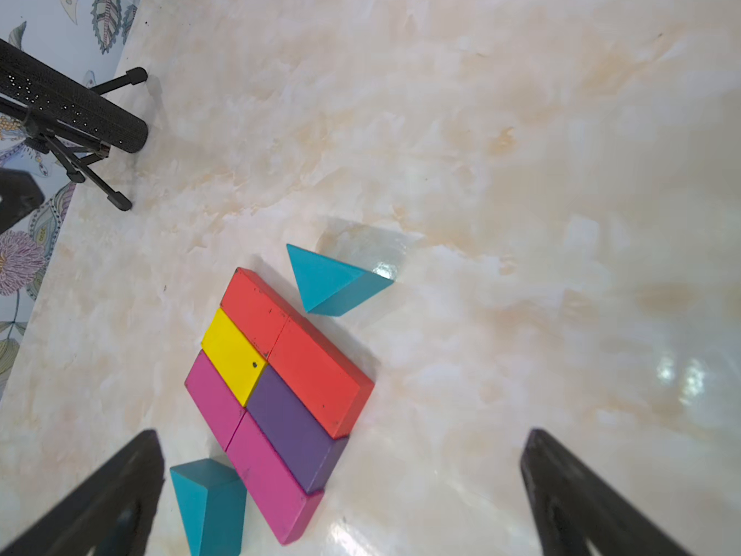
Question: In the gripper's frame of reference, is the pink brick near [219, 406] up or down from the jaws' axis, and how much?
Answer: down: 4.0 in

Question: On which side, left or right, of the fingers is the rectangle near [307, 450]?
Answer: left

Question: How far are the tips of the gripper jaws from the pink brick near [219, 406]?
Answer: 6.5 in

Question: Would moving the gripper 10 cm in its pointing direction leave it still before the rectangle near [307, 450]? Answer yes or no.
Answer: no

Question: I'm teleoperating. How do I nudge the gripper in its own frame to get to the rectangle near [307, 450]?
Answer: left: 0.7 in; down: 3.3 in; forward: 2.5 in

